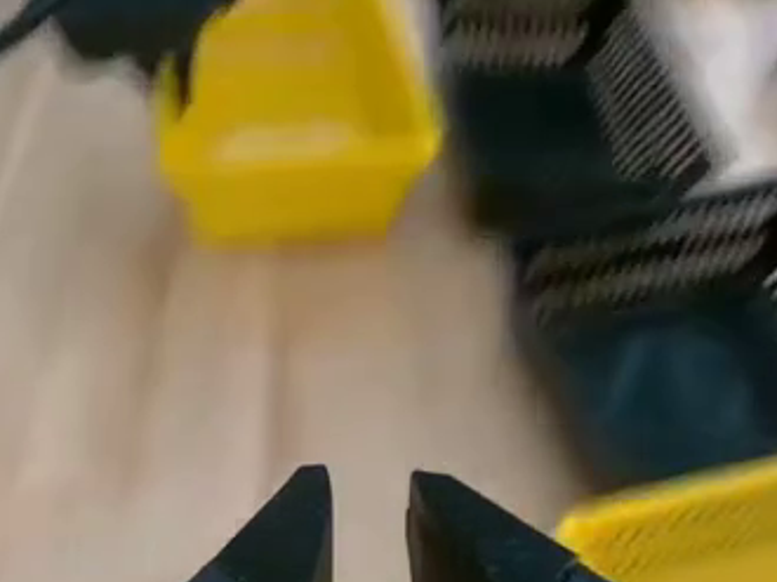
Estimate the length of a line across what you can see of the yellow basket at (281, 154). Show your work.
Actual span: about 12.1 cm
Opposite edges: (155, 98), (428, 85)
Span in pixels = sqrt((428 - 155)^2 + (98 - 85)^2) = 273 px
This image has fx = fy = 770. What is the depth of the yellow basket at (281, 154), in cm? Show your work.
Depth = focal length * actual span / span in pixels = 770 * 12.1 / 273 = 34.1 cm
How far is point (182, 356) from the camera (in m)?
0.33
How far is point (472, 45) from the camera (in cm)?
42.6
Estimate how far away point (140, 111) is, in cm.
41.6
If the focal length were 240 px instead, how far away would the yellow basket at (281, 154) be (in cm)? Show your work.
Depth = focal length * actual span / span in pixels = 240 * 12.1 / 273 = 10.6 cm
